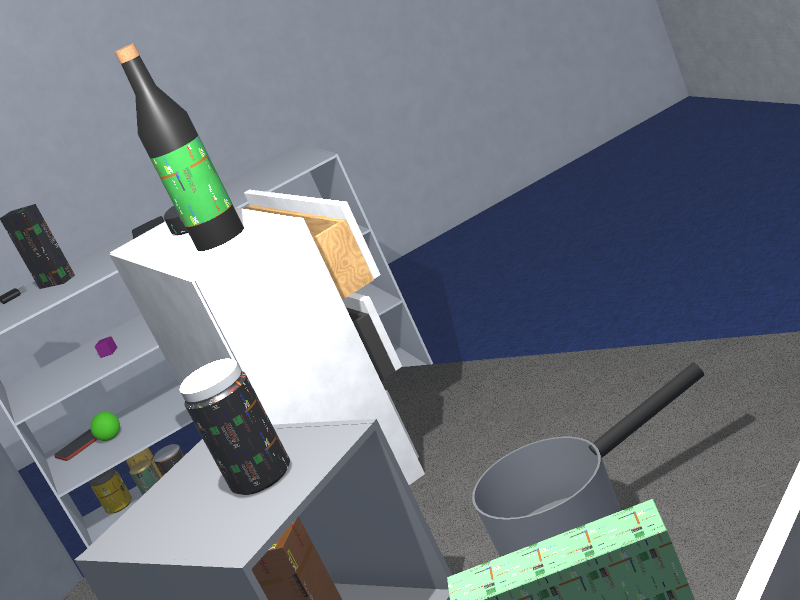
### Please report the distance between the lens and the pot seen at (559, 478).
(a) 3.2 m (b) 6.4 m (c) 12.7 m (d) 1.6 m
(d) 1.6 m

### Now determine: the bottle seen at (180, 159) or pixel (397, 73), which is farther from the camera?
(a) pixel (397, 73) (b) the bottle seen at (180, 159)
(a) pixel (397, 73)

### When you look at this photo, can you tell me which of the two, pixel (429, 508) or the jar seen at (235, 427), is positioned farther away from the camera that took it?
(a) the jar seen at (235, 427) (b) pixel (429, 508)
(b) pixel (429, 508)

